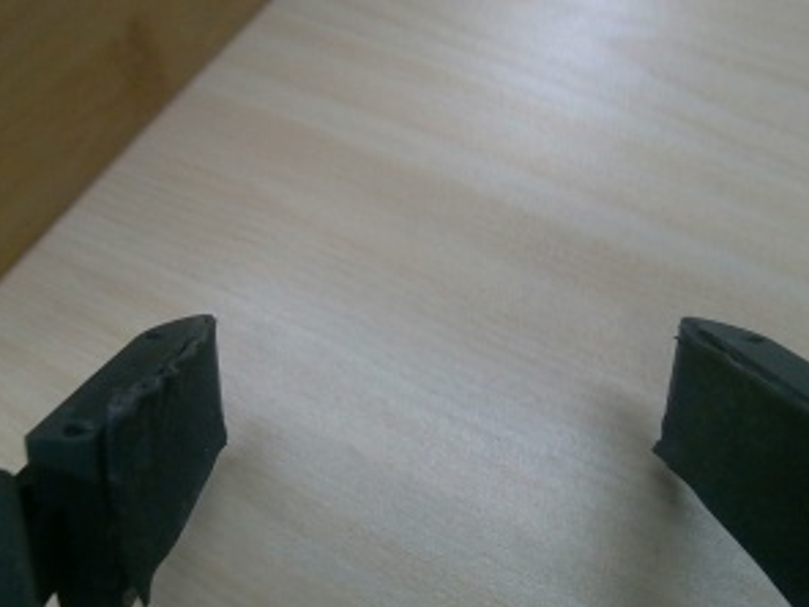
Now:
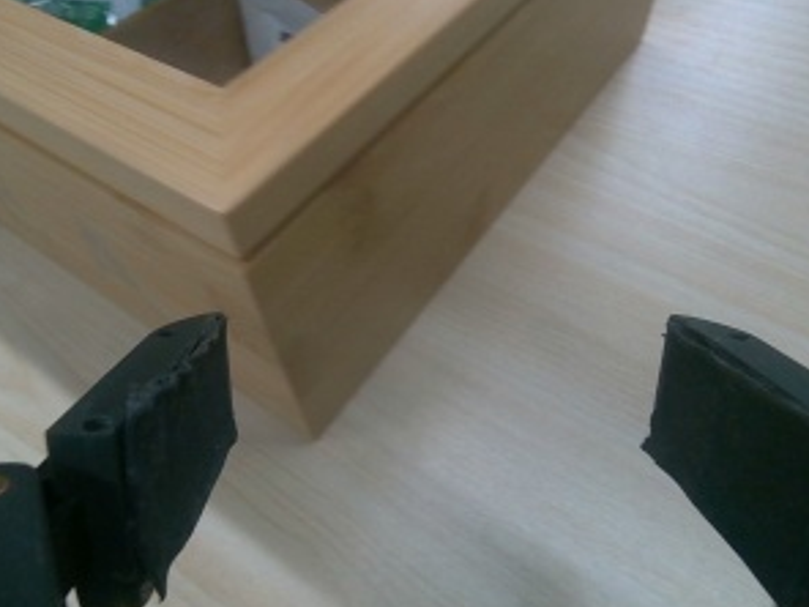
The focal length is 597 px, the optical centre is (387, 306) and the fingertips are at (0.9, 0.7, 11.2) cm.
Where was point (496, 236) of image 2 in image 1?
[192, 96]
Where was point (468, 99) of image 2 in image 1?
out of view
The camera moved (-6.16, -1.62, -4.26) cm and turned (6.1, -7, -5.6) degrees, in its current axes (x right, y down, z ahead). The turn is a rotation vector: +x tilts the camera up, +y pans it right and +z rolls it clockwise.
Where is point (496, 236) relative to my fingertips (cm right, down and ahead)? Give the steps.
In image 1: (192, 96)
Lens distortion: small
Without the rotation = (192, 96) rotated by (-6.1, 7, 5.6) degrees = (292, 157)
Disparity in x = 292 - 496 = -204 px
Pixels from centre = 292 - 387 = -95 px
Depth = (focal length * move right - pixels from centre * move ahead) / disparity = (597 * (-6.16) - (-95) * (-4.26)) / (-204) = (-3677.52 - 404.7) / (-204) = -4082.22 / (-204) = 20.0 cm
Right of the camera = (x - centre x) * depth / focal length = (496 - 387) * 20.0 / 597 = 3.7 cm
Down from the camera = (y - centre y) * depth / focal length = (236 - 306) * 20.0 / 597 = -2.3 cm
Offset = (right, down, depth) - fingertips = (3.7, -2.3, 20.0) - (0.9, 0.7, 11.2) = (2.8, -3.0, 8.8) cm
Would closing now pinch that exact spot? no
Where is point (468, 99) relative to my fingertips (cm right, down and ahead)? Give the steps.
In image 1: out of view, so can't triangulate
Depth ~ 14.3 cm
Right of the camera = (x - centre x) * depth / focal length = (468 - 387) * 14.3 / 597 = 1.9 cm
Down from the camera = (y - centre y) * depth / focal length = (99 - 306) * 14.3 / 597 = -5.0 cm
Offset = (right, down, depth) - fingertips = (1.9, -5.0, 14.3) - (0.9, 0.7, 11.2) = (1.0, -5.7, 3.1) cm
Would closing now pinch that exact spot? no
